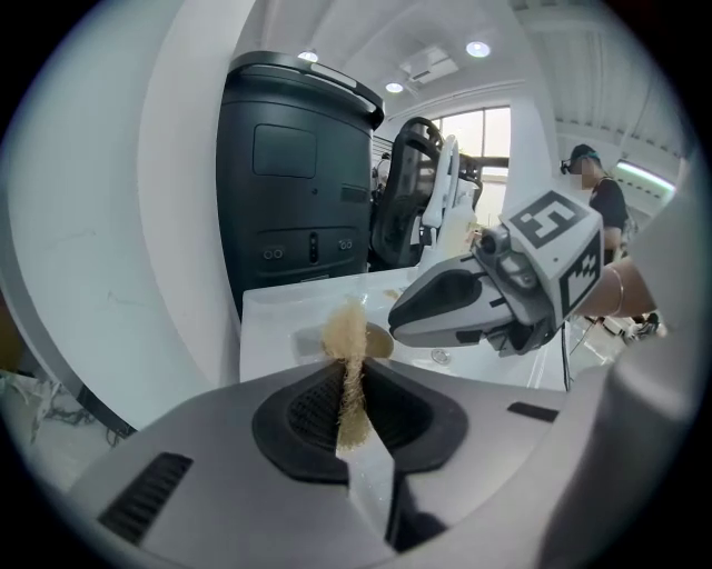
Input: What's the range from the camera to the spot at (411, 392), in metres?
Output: Around 0.062 metres
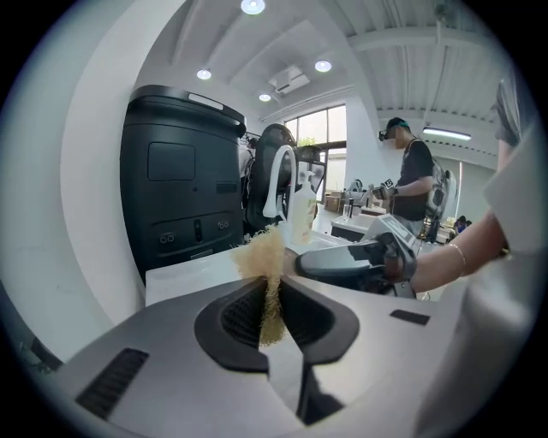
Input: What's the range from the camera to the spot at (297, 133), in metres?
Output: Around 5.619 metres
